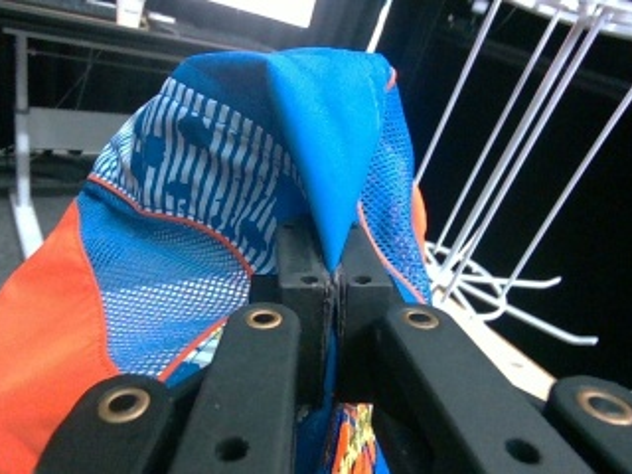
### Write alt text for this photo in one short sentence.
A black robotic gripper holds up a blue and orange mesh cloth item beside a white rack.

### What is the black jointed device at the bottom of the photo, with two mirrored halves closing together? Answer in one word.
Gripper

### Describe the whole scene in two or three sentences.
A black two-fingered gripper is pinching a piece of blue fabric with mesh panels, a striped pattern and orange sections. To the right stands a white rack with thin poles and curved prongs. Behind them are a dark table and a black backdrop.

### Please determine how far apart point (162,107) and the point located at (184,245) are. Report lengths in inches. Answer in JSON.
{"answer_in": 1.7}

